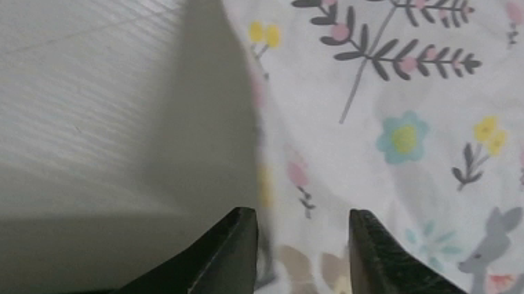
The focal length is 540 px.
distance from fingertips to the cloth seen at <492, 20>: 0.168 meters
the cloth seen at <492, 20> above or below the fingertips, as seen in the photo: above
